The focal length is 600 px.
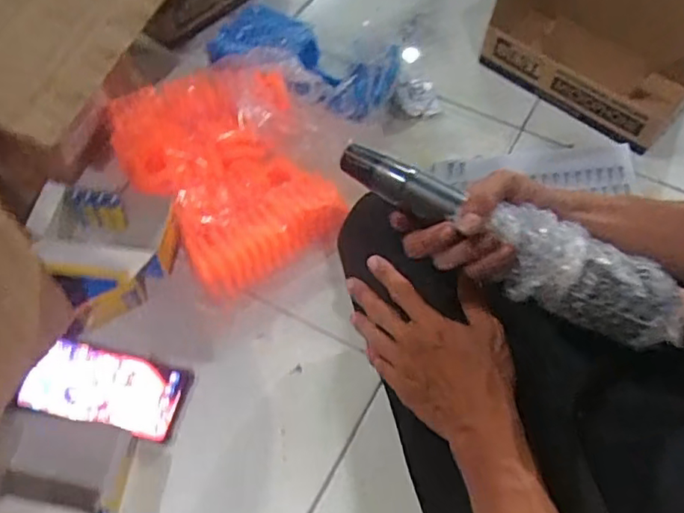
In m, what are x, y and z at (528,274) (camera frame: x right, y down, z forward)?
(0.131, 0.012, 0.420)

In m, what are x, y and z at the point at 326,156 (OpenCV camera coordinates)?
(-0.018, -0.115, 0.688)

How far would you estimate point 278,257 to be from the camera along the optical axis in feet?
2.142

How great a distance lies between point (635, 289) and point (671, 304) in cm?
2.6

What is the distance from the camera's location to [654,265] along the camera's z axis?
0.410 m

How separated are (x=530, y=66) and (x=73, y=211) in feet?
2.050

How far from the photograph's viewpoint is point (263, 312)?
0.653 metres

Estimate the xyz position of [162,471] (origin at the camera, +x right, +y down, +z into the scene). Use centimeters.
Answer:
(-16.9, 20.2, 55.9)

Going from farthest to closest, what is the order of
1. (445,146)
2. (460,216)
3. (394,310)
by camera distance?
1. (445,146)
2. (394,310)
3. (460,216)

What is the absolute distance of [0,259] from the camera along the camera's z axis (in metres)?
0.463

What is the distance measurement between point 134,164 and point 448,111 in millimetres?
422

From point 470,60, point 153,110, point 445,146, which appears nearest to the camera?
point 153,110

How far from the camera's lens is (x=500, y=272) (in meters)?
0.435

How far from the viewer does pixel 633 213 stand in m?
0.431

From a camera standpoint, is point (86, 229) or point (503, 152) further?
point (503, 152)

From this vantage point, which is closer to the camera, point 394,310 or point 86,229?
point 394,310

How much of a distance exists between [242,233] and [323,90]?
0.231 metres

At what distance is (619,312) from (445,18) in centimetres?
69.1

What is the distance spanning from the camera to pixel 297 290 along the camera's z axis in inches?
26.65

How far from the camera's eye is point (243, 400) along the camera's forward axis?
1.977 feet

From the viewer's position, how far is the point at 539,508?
1.204 feet

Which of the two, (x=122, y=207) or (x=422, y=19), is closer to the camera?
(x=122, y=207)

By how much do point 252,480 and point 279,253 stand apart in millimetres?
232
